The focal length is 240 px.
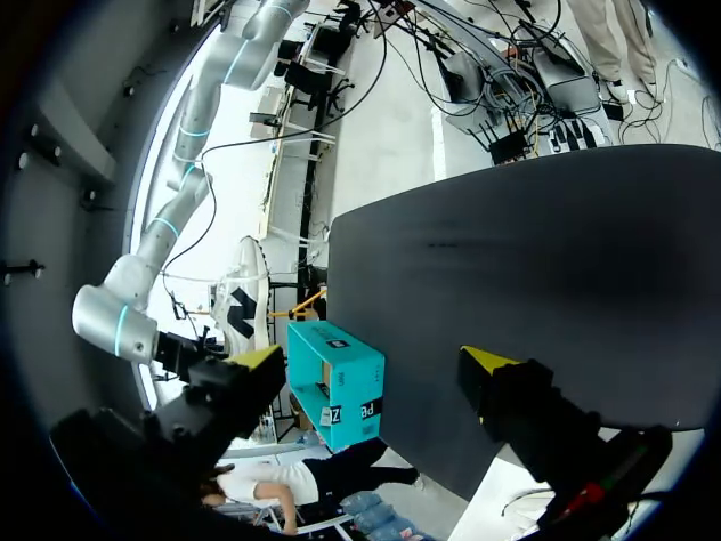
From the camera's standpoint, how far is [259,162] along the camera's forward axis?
3.020 meters

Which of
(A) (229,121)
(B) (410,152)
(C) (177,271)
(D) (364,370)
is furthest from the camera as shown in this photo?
(A) (229,121)

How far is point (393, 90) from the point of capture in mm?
1840

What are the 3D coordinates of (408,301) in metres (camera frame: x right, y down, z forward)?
(0.109, 0.071, 0.533)

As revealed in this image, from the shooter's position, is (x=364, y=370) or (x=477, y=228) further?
(x=364, y=370)

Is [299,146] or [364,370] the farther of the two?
[299,146]

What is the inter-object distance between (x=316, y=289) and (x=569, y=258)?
9.760 feet

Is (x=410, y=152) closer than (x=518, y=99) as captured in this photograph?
No

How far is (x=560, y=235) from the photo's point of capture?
0.252 meters

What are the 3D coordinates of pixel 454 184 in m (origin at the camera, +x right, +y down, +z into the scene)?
(0.185, -0.170, 0.426)

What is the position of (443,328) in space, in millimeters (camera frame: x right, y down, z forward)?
(162, 114, 444)

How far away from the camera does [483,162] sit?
1116 mm

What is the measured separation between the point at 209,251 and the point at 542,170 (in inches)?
132.31

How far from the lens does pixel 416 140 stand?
1.595m

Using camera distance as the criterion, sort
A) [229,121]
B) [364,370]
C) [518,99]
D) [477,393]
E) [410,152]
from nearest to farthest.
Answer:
1. [477,393]
2. [364,370]
3. [518,99]
4. [410,152]
5. [229,121]

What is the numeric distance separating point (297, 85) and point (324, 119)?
1.067 meters

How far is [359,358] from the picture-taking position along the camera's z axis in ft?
1.858

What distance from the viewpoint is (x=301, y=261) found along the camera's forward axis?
3468 mm

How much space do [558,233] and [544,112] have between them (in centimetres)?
89.3

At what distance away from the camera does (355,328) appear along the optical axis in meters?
0.737

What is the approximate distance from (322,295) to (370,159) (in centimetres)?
167.1

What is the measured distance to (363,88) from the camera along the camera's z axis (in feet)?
7.602

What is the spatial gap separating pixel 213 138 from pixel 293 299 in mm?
2727
